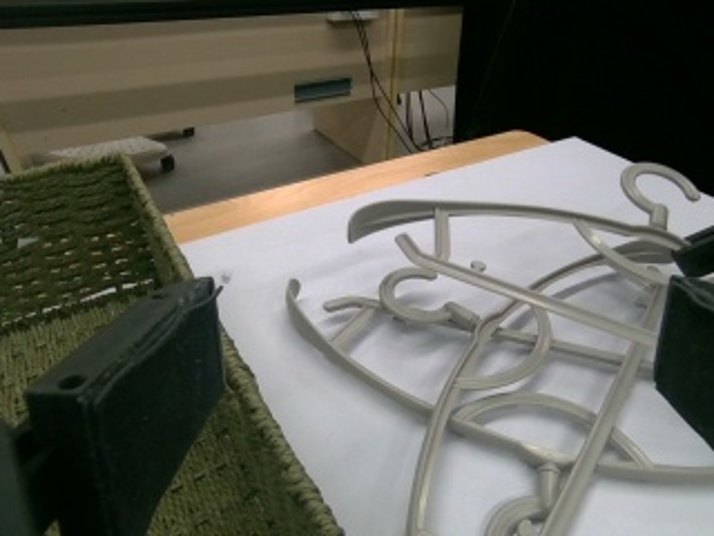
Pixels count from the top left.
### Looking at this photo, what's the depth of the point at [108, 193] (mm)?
352

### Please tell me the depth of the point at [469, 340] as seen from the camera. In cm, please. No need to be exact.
34

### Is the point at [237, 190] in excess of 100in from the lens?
No

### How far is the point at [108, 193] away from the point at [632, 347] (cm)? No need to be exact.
39

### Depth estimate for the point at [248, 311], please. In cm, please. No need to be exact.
39

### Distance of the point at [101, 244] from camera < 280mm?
No

